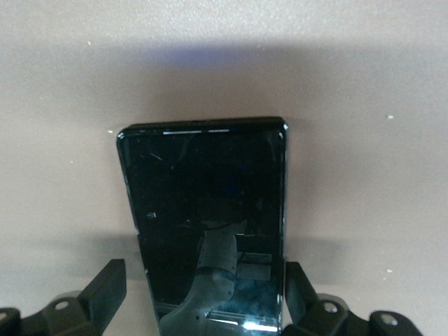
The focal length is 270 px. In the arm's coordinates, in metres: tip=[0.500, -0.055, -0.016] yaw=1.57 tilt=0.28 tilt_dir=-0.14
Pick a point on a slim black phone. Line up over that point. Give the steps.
Slim black phone: at (206, 231)
Going straight down, the gripper lands at: (208, 268)
Error right in the picture: about 0.004 m
Error up in the picture: about 0.043 m
Picture right, in the arm's axes = (cos(yaw), sin(yaw)) = (cos(1.57), sin(1.57)) = (0.001, 1.000)
Picture up, in the arm's axes = (-sin(yaw), cos(yaw)) = (-1.000, 0.001)
Move = error right * picture right + error up * picture up = 0.004 * (0.001, 1.000) + 0.043 * (-1.000, 0.001) = (-0.043, 0.004) m
New position = tip + move = (0.500, -0.055) + (-0.043, 0.004) = (0.457, -0.051) m
Length of the move = sqrt((-0.043)^2 + 0.004^2) = 0.043 m
Lined up to begin with (within 0.02 m)? 0.043 >= 0.02, so no
